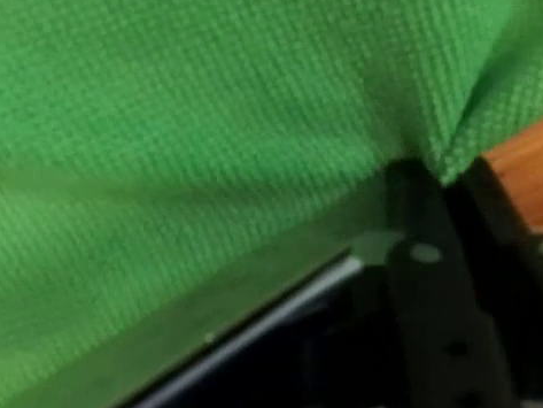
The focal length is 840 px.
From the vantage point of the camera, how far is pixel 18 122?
0.478 ft

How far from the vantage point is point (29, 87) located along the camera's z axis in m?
0.143

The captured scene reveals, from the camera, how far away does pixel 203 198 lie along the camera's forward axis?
0.523 feet

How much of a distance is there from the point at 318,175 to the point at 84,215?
0.044 m

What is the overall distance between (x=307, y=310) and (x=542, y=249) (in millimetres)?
40

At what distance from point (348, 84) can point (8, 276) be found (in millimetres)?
72

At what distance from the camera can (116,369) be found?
0.338 feet

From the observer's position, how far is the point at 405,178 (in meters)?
0.157

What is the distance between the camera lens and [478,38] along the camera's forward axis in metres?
0.145

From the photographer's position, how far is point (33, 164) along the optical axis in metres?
0.151

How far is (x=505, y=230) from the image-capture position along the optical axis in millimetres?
136

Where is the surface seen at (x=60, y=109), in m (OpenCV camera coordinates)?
(-0.036, -0.016, 0.146)

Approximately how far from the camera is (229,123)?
0.152 meters

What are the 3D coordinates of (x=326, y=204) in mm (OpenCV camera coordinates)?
(11, 0, 163)

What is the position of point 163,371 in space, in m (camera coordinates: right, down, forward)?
(-0.013, 0.019, 0.102)

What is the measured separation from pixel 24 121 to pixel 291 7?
50 mm

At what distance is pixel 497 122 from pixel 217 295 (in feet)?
0.221

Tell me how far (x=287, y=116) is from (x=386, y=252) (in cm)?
3.4
